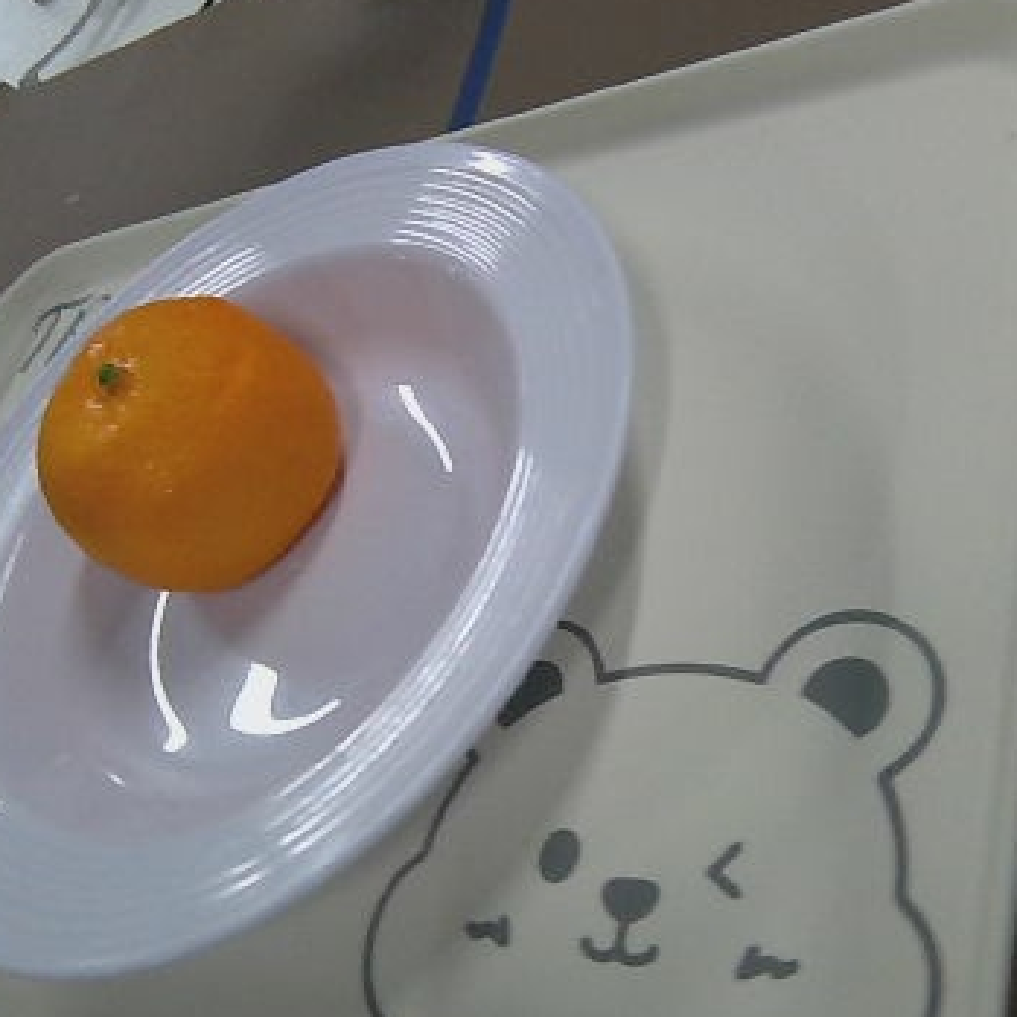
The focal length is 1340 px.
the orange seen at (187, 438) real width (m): 0.072
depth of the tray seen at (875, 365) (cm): 28.1
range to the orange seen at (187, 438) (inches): 12.3
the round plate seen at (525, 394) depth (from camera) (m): 0.301
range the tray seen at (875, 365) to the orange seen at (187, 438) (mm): 156
